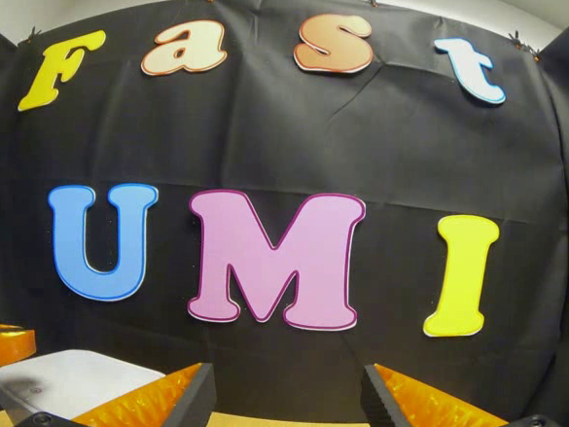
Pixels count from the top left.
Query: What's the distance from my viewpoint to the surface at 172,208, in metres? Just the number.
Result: 0.614
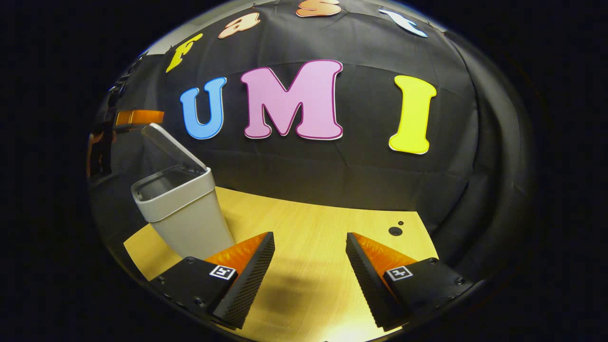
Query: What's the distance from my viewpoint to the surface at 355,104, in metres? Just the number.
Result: 0.396
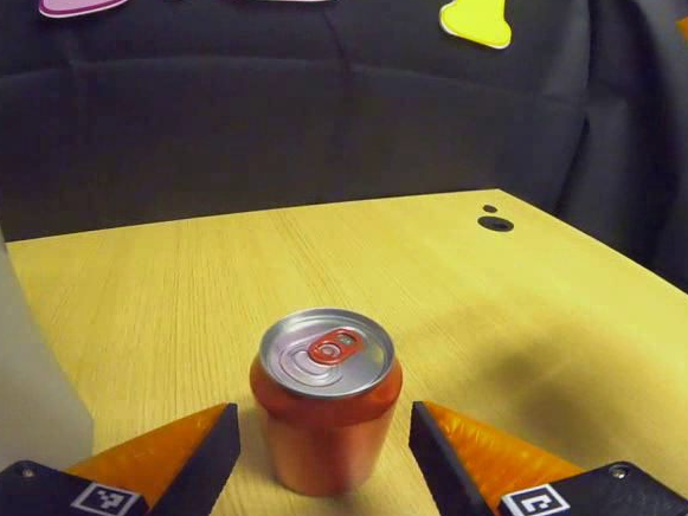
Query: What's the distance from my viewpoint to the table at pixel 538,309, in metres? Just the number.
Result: 0.353
